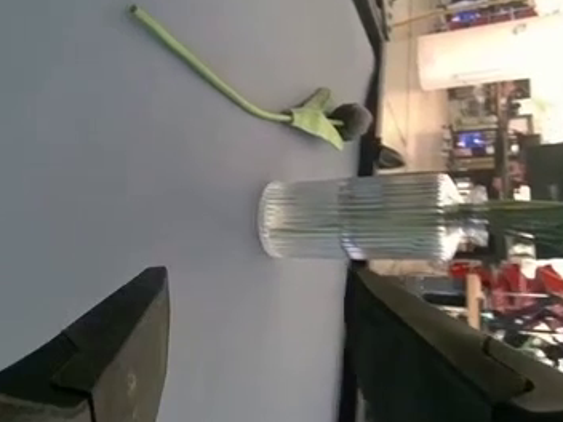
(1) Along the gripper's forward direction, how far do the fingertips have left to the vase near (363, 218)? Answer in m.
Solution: 0.195 m.
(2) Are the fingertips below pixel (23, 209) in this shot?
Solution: Yes.
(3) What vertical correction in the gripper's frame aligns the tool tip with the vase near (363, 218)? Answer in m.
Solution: Down by 0.063 m.
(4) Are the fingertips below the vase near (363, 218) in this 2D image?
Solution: Yes.
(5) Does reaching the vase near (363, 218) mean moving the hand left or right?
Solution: Right.
